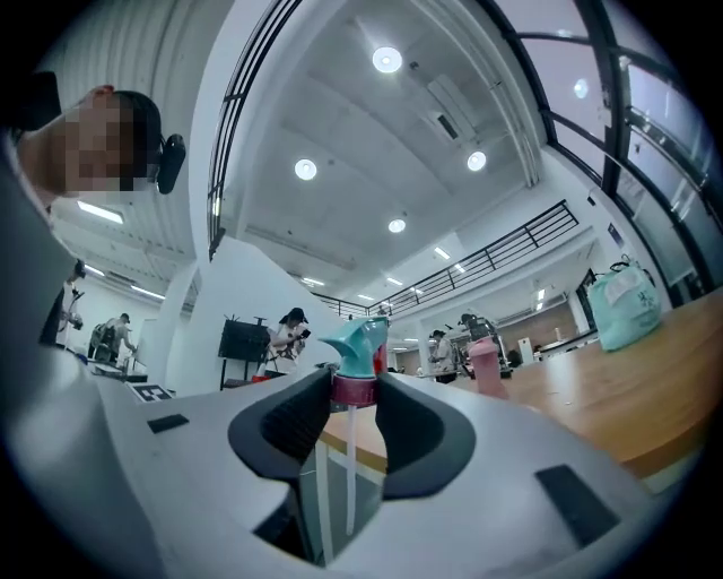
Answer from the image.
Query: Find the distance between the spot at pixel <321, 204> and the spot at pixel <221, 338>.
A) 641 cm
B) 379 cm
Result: B)
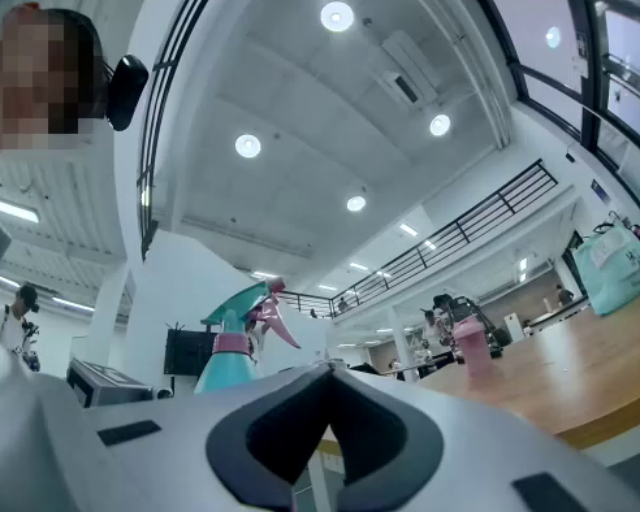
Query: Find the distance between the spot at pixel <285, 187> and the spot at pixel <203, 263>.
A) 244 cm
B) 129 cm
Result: A)
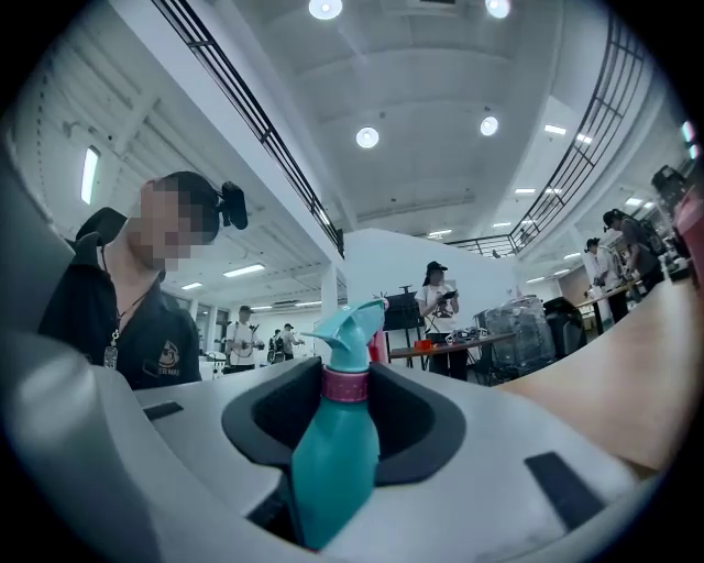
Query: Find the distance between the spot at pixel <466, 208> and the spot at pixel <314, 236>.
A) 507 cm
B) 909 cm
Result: A)
